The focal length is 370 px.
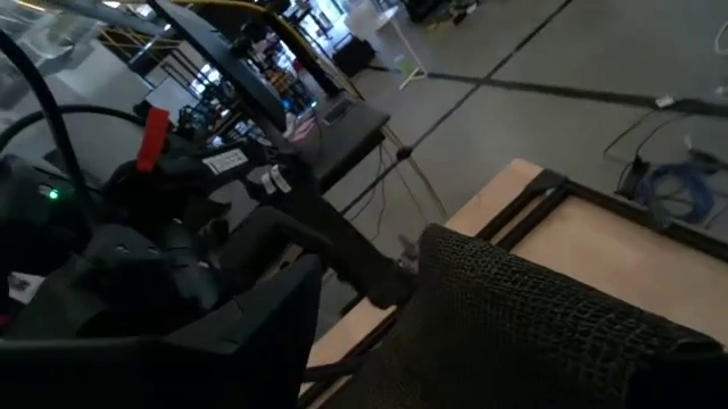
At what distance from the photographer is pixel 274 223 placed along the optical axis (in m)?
0.192

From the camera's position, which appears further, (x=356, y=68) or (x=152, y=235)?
(x=356, y=68)

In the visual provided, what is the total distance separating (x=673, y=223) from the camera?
0.533 meters

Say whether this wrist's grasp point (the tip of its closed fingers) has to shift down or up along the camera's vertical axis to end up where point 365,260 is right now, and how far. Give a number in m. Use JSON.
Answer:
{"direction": "down", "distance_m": 0.074}

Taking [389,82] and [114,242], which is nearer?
[114,242]

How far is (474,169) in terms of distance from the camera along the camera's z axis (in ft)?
7.211

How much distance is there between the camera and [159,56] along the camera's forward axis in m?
4.617

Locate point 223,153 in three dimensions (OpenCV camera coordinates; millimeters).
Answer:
(-155, -56, 397)

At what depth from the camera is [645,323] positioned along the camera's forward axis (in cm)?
6.5

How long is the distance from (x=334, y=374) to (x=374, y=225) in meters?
1.801

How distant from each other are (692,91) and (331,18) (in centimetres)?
401.7

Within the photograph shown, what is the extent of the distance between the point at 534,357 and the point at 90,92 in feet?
18.646

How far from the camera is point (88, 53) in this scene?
169.10 inches

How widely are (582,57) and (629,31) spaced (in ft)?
0.876

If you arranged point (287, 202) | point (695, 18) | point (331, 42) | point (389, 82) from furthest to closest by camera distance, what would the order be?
point (331, 42) → point (389, 82) → point (695, 18) → point (287, 202)

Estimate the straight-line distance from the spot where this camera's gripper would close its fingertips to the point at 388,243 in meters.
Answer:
2.148

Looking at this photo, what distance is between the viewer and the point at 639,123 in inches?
66.17

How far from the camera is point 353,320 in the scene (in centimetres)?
84.7

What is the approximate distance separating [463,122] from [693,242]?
224.3cm

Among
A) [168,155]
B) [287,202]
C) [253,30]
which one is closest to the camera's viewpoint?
[168,155]

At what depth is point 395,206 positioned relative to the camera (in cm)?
245.7

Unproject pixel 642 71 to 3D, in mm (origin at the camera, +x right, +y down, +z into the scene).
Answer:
(1428, -702, 1888)

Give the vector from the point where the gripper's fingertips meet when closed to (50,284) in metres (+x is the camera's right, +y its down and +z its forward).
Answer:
(-0.161, 0.019, 0.064)

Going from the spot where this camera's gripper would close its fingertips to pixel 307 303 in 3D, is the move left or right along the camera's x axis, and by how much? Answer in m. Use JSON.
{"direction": "left", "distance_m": 0.025}

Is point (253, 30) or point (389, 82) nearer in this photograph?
point (253, 30)

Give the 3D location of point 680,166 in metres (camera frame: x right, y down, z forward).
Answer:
(1.209, -0.153, 1.402)

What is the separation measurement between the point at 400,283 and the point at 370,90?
13.186ft
